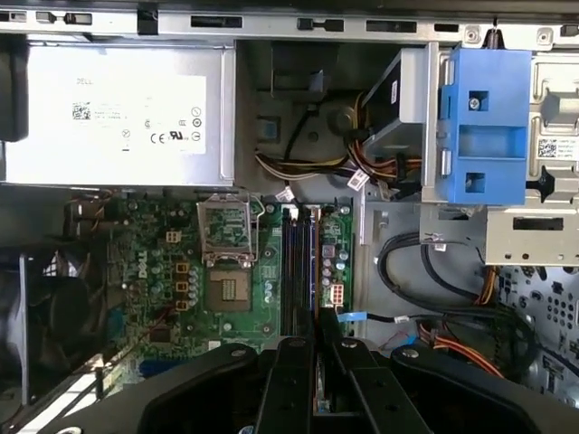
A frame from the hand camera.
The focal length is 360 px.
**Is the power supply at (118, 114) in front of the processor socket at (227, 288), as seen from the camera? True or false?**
true

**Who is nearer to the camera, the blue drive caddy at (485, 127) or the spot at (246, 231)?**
the blue drive caddy at (485, 127)

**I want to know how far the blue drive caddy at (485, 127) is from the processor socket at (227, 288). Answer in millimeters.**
256 millimeters

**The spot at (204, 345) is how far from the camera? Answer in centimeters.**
35.2 centimeters

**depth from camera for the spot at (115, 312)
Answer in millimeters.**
343 millimeters

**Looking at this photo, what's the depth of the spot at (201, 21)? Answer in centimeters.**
18.7 centimeters

